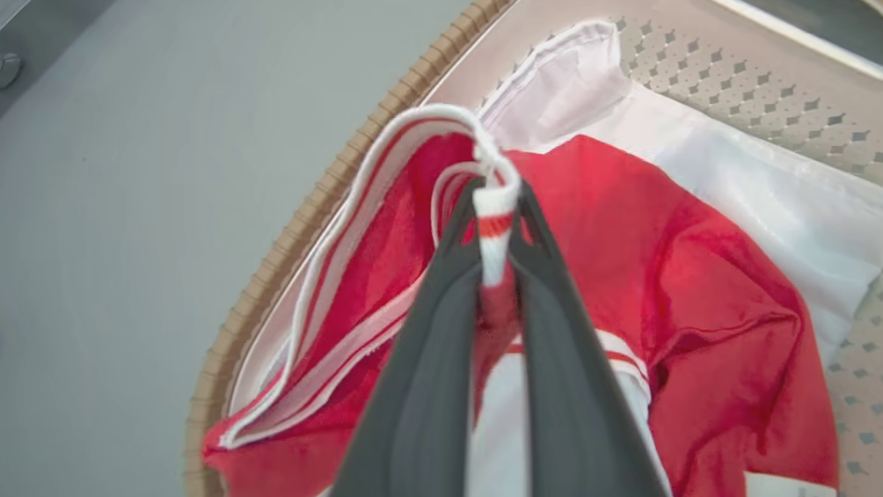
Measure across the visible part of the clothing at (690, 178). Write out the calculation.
Real size ≈ 21.2 cm
Opposite edges: (512, 75), (871, 283)
Apparent size = √((871 - 512)² + (283 - 75)²) = 415 px
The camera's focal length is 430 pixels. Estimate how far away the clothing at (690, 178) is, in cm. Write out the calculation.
Distance from the camera = focal length · real size / apparent size = 430 · 21.2 / 415 = 22.0 cm
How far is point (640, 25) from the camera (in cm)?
24.2
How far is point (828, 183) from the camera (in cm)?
22.4
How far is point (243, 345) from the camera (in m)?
0.17
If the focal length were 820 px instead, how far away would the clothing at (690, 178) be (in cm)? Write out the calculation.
Distance from the camera = focal length · real size / apparent size = 820 · 21.2 / 415 = 41.9 cm
